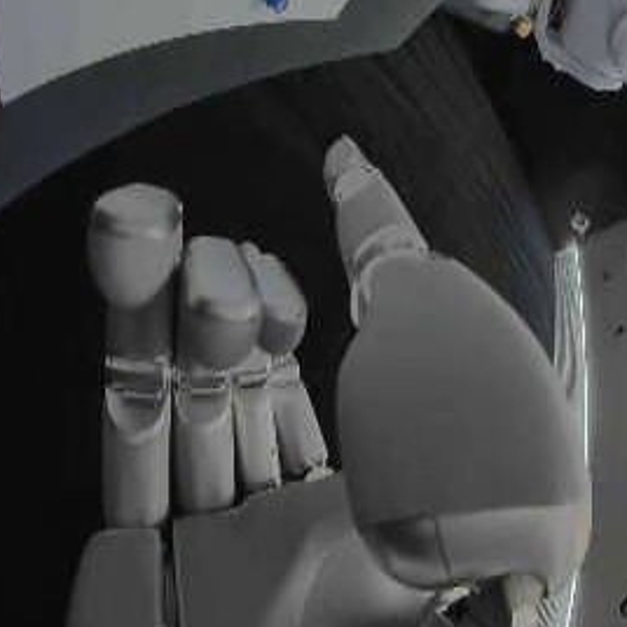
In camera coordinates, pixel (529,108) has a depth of 2232 mm.
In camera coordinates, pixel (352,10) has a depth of 372 mm.
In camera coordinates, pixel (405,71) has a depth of 1367 mm.
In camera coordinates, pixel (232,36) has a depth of 260 mm.
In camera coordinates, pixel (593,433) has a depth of 1638 mm.
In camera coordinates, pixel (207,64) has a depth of 270 mm.
